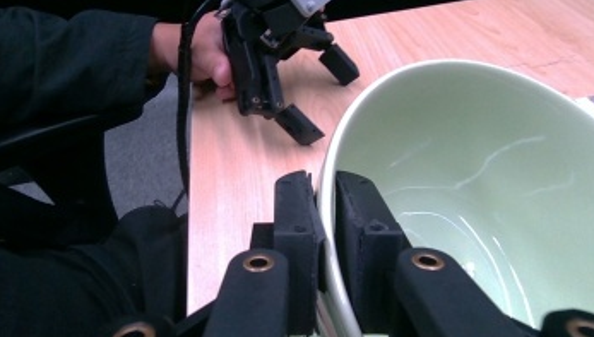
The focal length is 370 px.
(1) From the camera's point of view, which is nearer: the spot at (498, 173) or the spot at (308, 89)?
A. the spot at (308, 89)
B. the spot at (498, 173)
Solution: B. the spot at (498, 173)
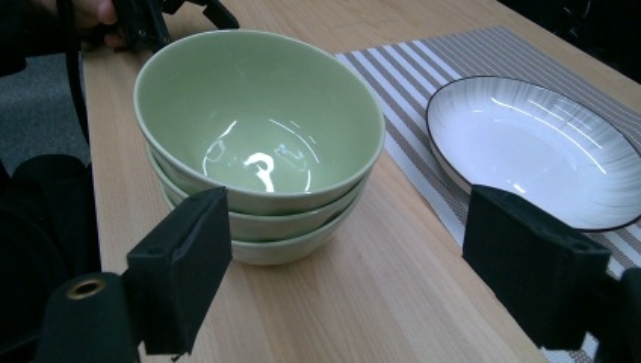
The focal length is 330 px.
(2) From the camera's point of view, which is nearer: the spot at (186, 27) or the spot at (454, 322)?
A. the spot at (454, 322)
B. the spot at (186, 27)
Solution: A. the spot at (454, 322)
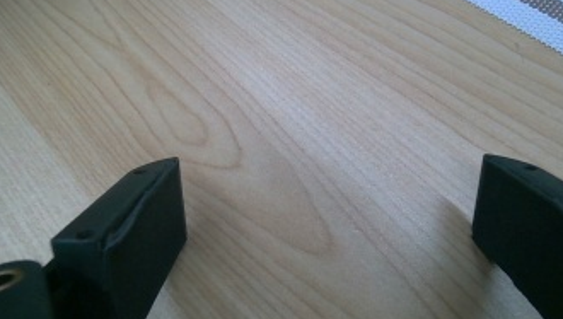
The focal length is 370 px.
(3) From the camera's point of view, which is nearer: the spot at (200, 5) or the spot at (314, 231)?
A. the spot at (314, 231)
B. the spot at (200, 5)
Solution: A. the spot at (314, 231)
